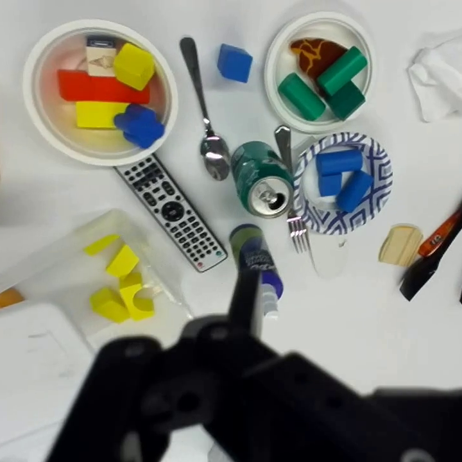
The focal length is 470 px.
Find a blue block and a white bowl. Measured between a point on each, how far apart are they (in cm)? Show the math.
Blue block: pixel (234, 63), depth ≈ 54.7 cm
White bowl: pixel (31, 93), depth ≈ 48.8 cm
Gap in the image plane ≈ 20.9 cm
Depth gap = 54.7 - 48.8 = 5.9 cm
Total distance = sqrt(gap in the image plane^2 + depth gap^2) = sqrt(20.9^2 + 5.9^2) = 21.7 cm
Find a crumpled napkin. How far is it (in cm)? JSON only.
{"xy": [451, 76], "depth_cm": 62.7}
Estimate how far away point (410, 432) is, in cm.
7.5
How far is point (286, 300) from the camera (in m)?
0.762
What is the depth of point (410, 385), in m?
0.937
